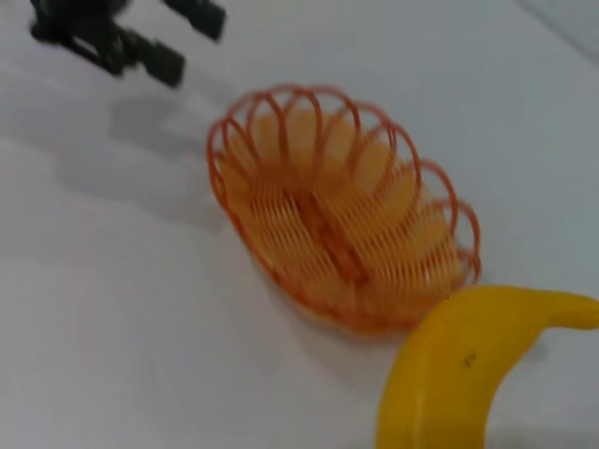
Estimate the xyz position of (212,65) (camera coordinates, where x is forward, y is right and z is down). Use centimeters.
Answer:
(44.2, -7.2, -12.5)

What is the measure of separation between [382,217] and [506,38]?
0.815ft

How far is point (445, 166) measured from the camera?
15.20 inches

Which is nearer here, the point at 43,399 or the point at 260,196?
the point at 43,399

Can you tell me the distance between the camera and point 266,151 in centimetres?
35.7

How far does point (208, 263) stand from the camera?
1.060 feet

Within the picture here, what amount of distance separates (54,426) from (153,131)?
20.3 cm

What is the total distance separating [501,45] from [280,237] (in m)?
0.28

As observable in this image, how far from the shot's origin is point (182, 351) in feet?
0.94

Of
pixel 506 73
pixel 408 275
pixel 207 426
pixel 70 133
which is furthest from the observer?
pixel 506 73

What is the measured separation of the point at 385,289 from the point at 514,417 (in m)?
0.09

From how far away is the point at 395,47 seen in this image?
0.47 meters

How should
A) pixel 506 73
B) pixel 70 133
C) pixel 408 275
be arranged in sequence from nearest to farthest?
pixel 408 275 → pixel 70 133 → pixel 506 73

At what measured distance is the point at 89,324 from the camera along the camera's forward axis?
0.29 metres

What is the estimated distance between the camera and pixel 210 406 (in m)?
0.27

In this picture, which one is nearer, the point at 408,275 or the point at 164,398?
the point at 164,398

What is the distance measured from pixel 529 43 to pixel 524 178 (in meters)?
0.17

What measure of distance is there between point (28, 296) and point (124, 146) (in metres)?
0.12

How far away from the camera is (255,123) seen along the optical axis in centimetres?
35.2

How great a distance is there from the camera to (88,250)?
32.4cm

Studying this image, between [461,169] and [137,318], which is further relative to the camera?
[461,169]

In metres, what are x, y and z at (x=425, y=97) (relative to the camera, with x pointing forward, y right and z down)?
(0.433, 0.091, -0.097)

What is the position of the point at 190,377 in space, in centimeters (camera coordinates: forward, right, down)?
(27.9, -5.6, 7.5)
